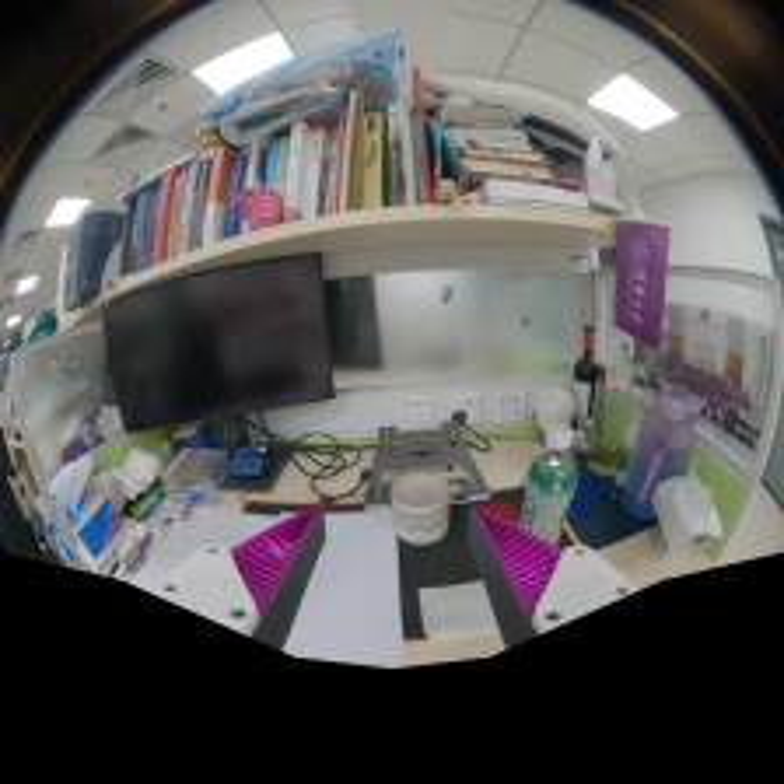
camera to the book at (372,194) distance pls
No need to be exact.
approximately 42 cm
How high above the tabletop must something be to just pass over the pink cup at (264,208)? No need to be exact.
approximately 56 cm
